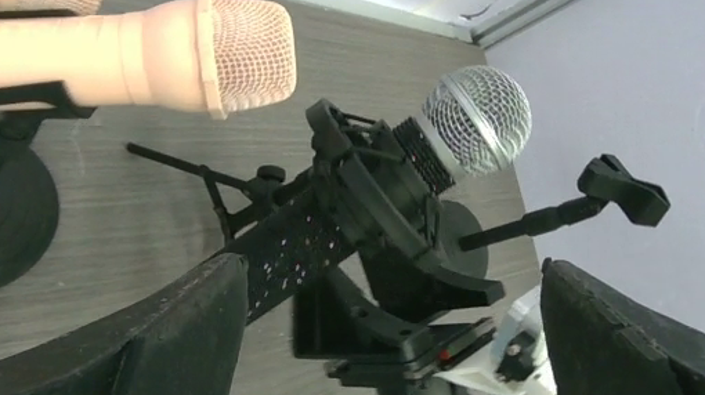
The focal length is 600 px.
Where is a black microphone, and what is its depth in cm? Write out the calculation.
Pixel: (383, 167)
Opposite edges: (254, 224), (529, 114)
Apparent size = sqrt((529 - 254)^2 + (224 - 114)^2) = 296 px
True size: about 13.9 cm
Depth = focal length * true size / apparent size = 600 * 13.9 / 296 = 28.2 cm
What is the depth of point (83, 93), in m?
0.222
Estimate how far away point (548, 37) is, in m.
0.813
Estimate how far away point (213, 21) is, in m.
0.218
